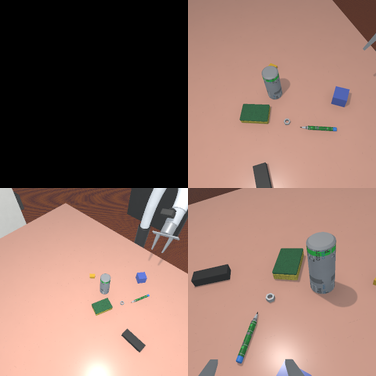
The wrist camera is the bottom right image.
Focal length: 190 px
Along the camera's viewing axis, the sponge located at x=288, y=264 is 50.2 centimetres out.
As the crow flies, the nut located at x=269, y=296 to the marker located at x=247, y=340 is 12.2 centimetres.
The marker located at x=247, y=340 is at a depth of 39.3 centimetres.
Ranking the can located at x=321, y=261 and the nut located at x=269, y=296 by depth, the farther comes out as the nut.
